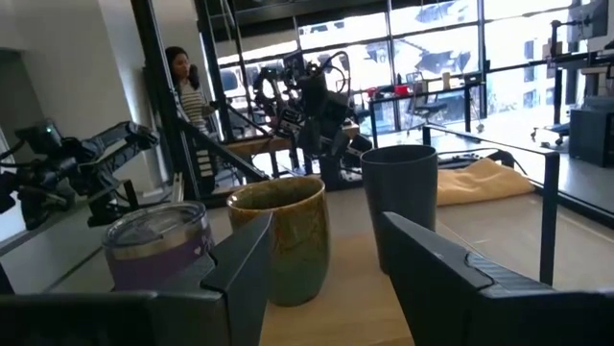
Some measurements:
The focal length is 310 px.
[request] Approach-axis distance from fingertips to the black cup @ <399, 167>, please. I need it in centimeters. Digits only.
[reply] 18.2
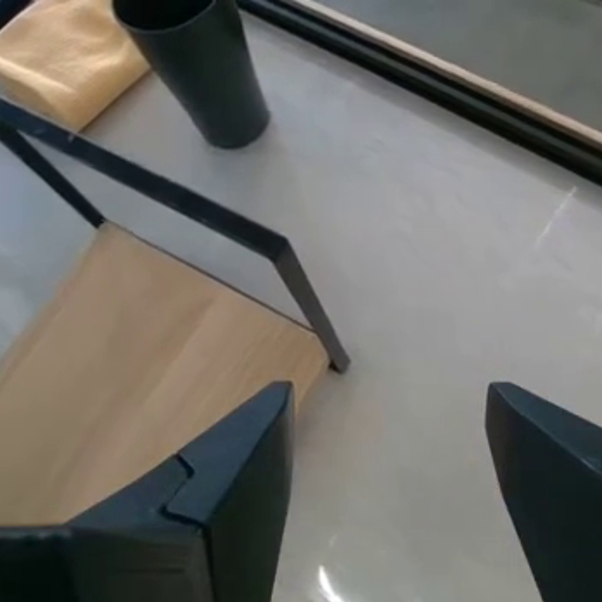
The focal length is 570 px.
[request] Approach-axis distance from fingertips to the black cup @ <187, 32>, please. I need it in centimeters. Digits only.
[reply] 29.0
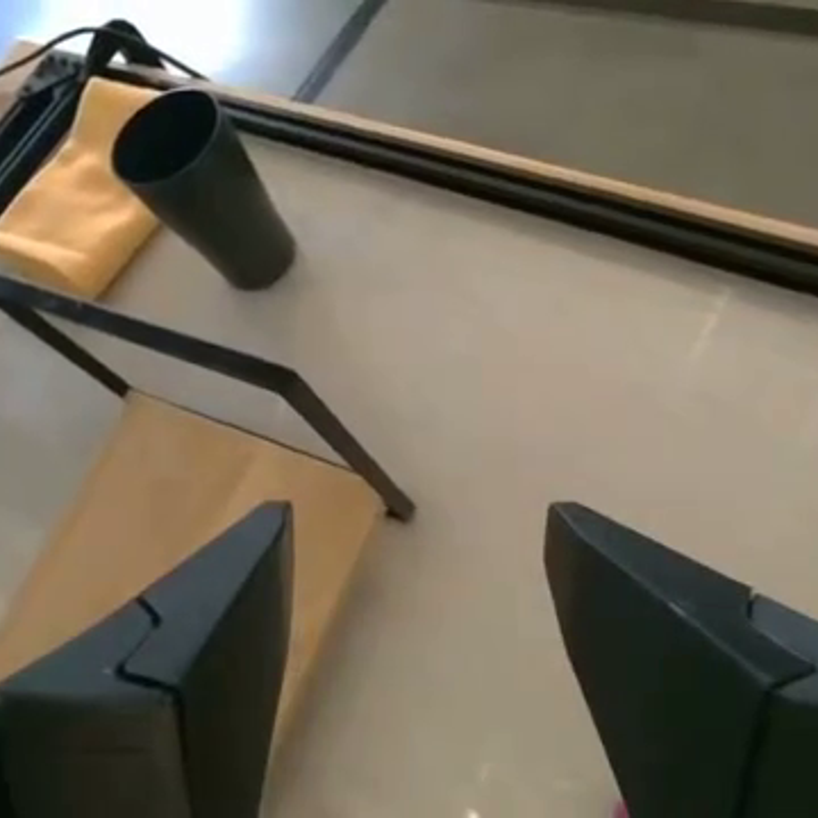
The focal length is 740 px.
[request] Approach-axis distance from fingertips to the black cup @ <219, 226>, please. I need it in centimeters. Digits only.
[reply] 39.2
